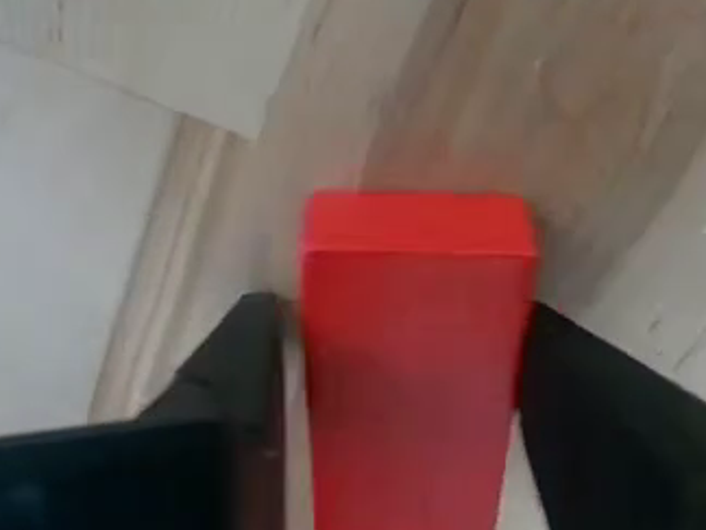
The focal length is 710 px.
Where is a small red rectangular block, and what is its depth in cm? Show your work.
Pixel: (419, 260)
Opposite edges: (308, 368), (518, 371)
Apparent span = √((518 - 308)² + (371 - 368)²) = 210 px
Physical span ≈ 2.8 cm
Distance = focal length · physical span / apparent span = 710 · 2.8 / 210 = 9.5 cm
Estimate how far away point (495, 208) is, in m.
0.095
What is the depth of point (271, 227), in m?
0.103
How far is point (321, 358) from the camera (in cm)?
9.5
